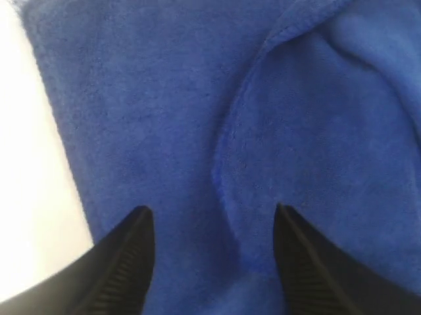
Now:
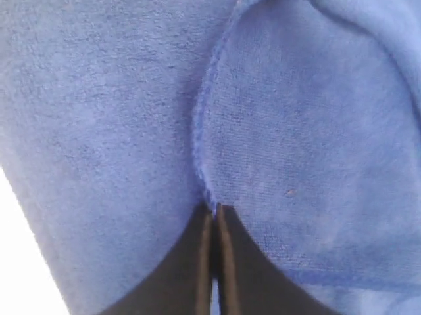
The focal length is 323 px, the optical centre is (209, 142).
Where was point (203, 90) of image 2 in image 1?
[230, 114]
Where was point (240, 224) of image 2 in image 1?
on the gripper
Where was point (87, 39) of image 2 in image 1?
[144, 72]
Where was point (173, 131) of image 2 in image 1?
[204, 147]
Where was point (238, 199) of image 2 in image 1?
[260, 206]
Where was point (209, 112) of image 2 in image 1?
[235, 132]
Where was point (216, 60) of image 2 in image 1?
[244, 90]
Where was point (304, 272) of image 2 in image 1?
hidden
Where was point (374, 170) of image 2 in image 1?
[378, 187]
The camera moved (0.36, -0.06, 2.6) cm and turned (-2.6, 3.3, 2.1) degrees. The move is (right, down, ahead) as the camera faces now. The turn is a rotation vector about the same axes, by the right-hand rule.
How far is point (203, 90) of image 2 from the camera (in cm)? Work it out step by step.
In image 1: (230, 114)
Lens distortion: small
Corrected for the turn = (230, 114) rotated by (2.6, -3.3, -2.1) degrees = (210, 99)
Parallax in y = 99 - 90 = 9 px, too small to triangulate
Estimated depth ~ 12.3 cm
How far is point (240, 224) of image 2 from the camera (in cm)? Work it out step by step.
In image 1: it moves with the camera, so can't triangulate
Estimated depth ~ 10.0 cm
